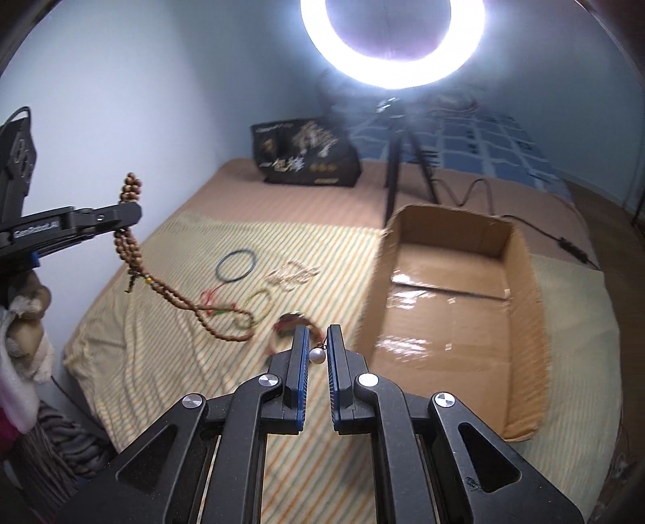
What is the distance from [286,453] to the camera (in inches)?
7.31

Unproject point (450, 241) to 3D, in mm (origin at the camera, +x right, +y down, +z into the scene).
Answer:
(182, -36, 303)

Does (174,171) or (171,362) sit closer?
(171,362)

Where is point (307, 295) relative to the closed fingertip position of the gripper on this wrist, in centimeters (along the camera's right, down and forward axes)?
(-1.3, -0.2, 18.3)

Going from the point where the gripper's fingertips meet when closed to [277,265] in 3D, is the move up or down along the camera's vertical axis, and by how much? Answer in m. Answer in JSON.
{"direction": "up", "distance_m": 0.041}

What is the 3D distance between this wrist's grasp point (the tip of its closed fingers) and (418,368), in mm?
143

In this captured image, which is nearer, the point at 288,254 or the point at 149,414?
the point at 149,414

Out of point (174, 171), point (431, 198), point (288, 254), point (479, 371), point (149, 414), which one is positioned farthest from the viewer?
point (174, 171)

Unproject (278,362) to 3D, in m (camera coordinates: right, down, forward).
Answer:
(-0.015, 0.037, 0.092)

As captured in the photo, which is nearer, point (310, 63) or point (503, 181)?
point (503, 181)

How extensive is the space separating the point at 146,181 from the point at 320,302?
543mm

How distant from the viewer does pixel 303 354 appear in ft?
0.310

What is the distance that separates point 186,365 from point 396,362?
0.253 meters

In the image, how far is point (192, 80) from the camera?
0.485m

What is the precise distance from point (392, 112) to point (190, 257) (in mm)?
420

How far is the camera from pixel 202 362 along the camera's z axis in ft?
0.887

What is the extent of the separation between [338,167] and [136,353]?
0.488 meters

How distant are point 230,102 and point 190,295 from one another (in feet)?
2.105

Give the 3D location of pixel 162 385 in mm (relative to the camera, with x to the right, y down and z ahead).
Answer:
(-205, 155, 254)

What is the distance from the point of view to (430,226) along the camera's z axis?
0.303 metres

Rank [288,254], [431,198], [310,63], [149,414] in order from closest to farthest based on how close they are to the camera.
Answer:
[149,414]
[288,254]
[431,198]
[310,63]

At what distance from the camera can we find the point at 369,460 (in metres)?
0.169

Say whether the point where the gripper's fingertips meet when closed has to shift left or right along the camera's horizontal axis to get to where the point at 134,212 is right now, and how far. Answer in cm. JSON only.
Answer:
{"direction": "left", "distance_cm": 14.4}

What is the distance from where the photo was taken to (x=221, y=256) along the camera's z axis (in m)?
0.405

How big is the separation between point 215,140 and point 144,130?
242mm

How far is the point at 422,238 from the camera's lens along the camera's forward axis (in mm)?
319

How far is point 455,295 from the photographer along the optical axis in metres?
0.259
